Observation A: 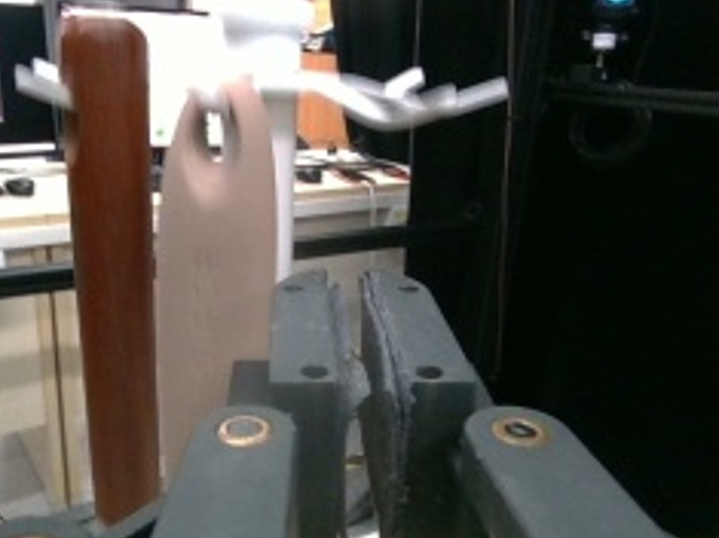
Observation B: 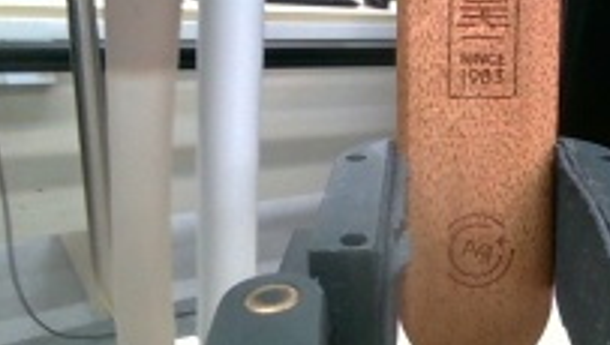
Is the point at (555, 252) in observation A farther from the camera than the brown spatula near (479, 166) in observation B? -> yes
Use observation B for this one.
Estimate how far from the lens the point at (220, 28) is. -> approximately 0.19 m
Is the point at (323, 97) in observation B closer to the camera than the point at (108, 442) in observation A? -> no
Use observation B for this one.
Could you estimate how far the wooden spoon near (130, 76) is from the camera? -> approximately 0.15 m
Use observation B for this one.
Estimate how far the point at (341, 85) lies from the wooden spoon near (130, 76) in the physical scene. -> approximately 1.57 m
